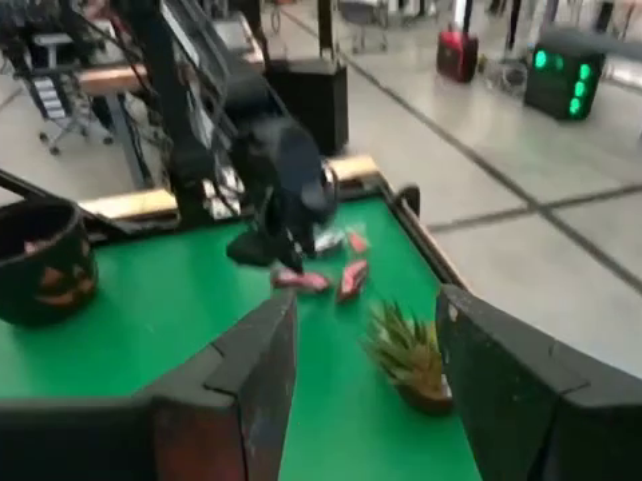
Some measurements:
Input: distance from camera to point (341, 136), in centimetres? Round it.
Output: about 289 centimeters
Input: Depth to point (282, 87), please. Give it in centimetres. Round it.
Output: about 275 centimeters
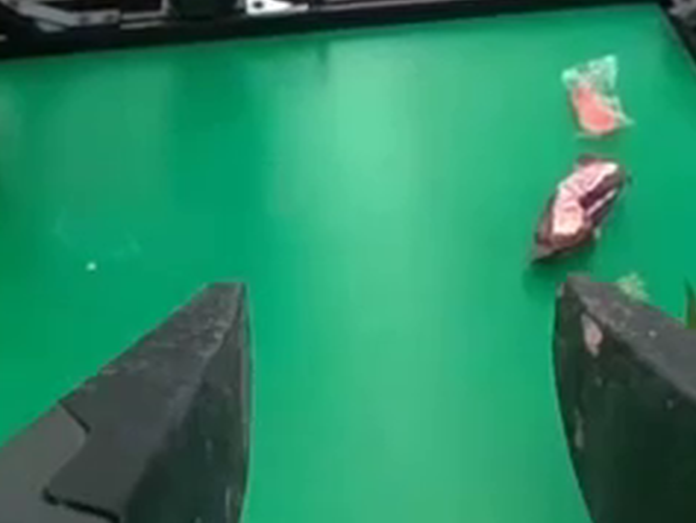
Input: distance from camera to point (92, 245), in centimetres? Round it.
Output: about 60 centimeters
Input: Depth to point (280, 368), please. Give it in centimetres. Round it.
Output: about 53 centimeters
